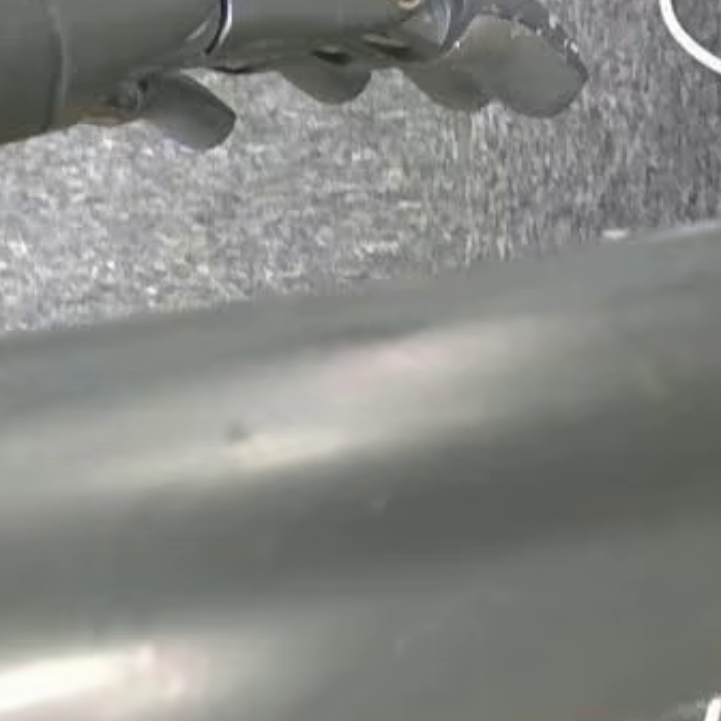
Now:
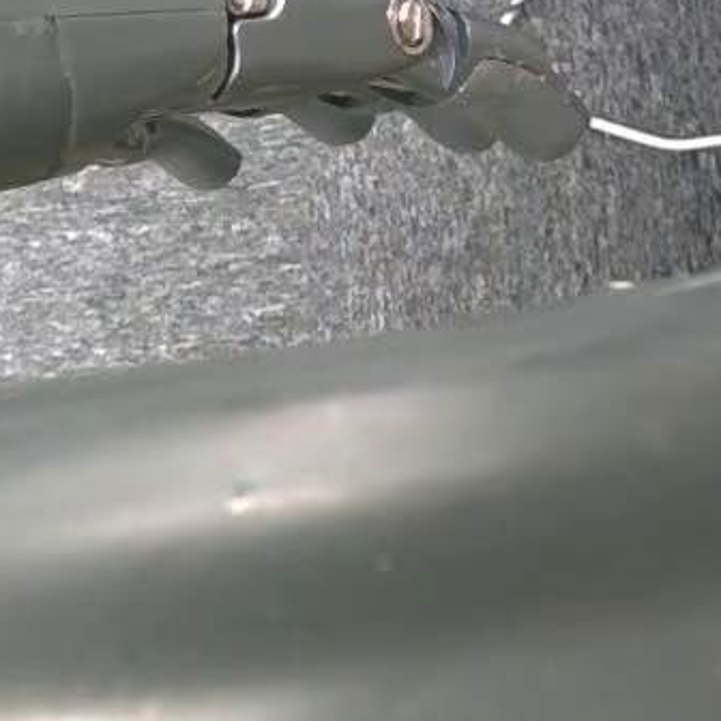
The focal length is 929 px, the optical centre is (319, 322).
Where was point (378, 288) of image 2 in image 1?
[500, 237]
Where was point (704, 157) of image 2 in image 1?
out of view
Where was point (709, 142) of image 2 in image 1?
out of view
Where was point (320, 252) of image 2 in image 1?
[443, 193]
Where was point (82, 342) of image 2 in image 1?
[186, 258]
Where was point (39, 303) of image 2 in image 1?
[147, 214]
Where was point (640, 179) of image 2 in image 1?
out of view
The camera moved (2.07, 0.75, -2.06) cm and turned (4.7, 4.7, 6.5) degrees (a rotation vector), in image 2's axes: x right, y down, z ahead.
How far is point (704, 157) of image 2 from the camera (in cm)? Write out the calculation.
Same point in image 1: out of view, so can't triangulate
Depth ≈ 52.9 cm
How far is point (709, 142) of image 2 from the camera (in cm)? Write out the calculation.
Same point in image 1: out of view, so can't triangulate
Depth ≈ 52.8 cm
